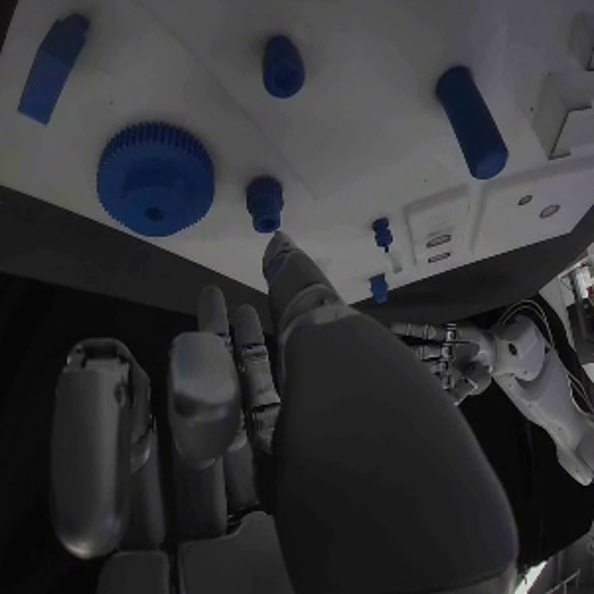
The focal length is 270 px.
From point [500, 164] to the small blue peg at [263, 198] it is 117 mm.
The Euclidean distance from point [417, 172] to point [486, 287] measures 381 mm.
Of the pair point [415, 164] and point [227, 249], the one farther out is point [227, 249].
The depth at the small blue peg at [263, 198] is 149 mm.
The distance from the camera to point [508, 480] comes out to 838 mm.
In this image, the depth of point [417, 172] is roughly 161 mm.
